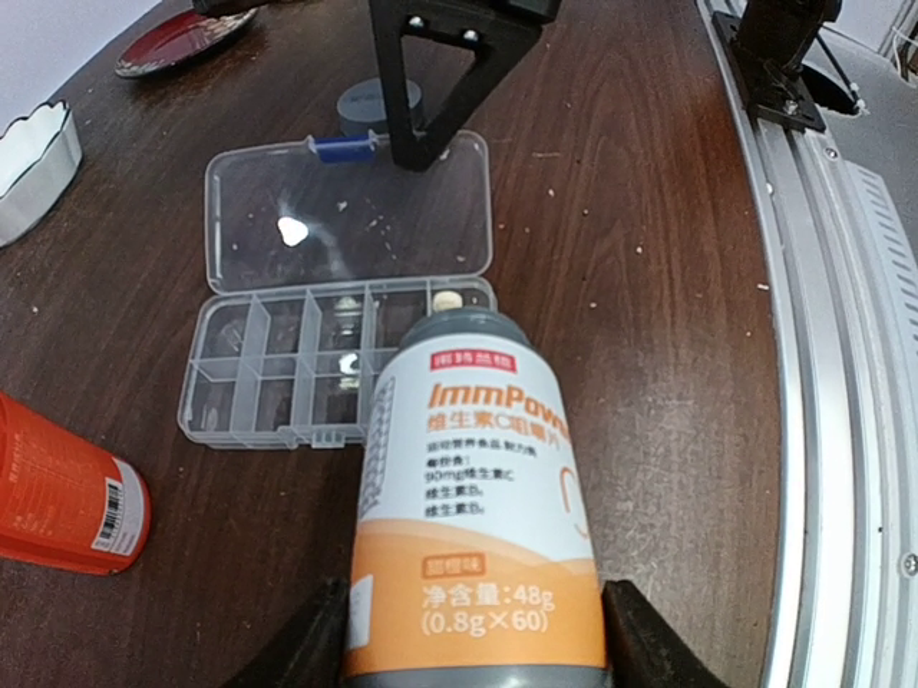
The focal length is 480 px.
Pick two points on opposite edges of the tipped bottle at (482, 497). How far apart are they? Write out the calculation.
Real span ≈ 4.5 cm
Endpoints: (360, 497), (581, 497)
Span in the image = 581 − 360 = 221 px
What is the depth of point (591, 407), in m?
0.185
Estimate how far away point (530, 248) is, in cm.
22.1
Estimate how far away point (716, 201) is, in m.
0.239
